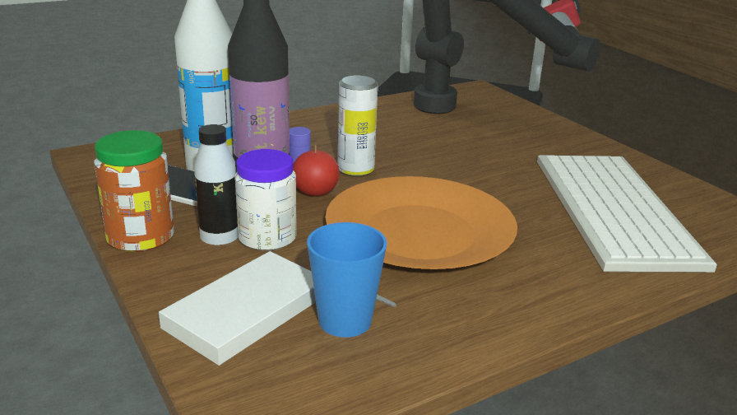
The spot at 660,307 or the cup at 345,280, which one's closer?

The cup at 345,280 is the nearer one.

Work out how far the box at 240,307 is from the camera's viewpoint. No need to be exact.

Estimated at 704 mm.

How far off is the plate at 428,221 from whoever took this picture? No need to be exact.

Its depth is about 908 mm.

